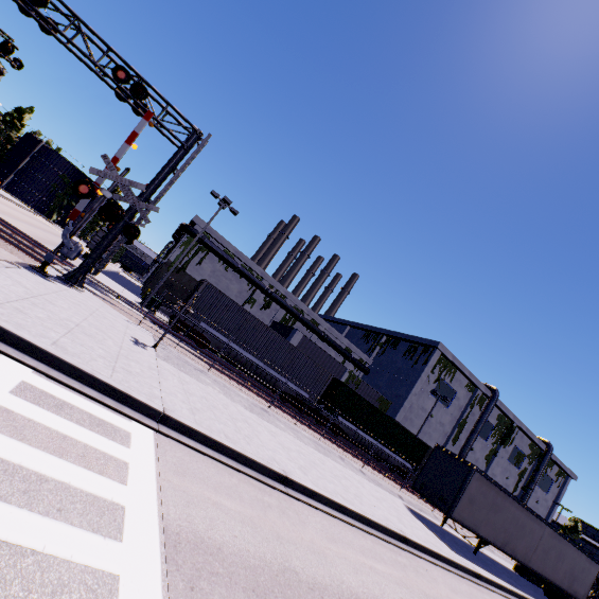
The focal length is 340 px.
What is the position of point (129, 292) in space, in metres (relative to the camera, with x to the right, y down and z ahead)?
(-15.58, -0.62, 31.07)

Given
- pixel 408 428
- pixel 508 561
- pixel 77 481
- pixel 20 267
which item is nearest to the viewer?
pixel 77 481

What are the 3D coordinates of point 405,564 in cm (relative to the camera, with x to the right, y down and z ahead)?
(291, 730, 906)

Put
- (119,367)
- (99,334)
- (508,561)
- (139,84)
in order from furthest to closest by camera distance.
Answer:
(508,561), (139,84), (99,334), (119,367)

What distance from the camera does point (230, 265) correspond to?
129 feet

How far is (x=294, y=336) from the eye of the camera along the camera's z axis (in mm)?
35519

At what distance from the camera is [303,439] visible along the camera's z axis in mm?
17849

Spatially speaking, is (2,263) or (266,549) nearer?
(266,549)

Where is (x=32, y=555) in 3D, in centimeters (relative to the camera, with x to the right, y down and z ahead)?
(-223, 214, 273)

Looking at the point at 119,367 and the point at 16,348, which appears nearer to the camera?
the point at 16,348

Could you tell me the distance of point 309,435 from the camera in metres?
20.3

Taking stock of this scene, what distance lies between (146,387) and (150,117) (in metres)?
11.3

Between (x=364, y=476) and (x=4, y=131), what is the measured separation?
88873 mm

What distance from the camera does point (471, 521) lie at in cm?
1681

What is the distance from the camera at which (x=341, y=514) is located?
9.29 m

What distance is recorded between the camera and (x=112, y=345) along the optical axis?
9575 mm

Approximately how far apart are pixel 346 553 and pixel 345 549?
187 millimetres

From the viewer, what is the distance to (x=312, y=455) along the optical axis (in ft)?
44.9

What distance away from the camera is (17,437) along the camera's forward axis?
3.94 metres

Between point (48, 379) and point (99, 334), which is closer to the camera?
point (48, 379)

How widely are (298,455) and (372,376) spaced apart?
3744 centimetres

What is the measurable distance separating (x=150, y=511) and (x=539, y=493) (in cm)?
7024

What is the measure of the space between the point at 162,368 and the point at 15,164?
270 ft
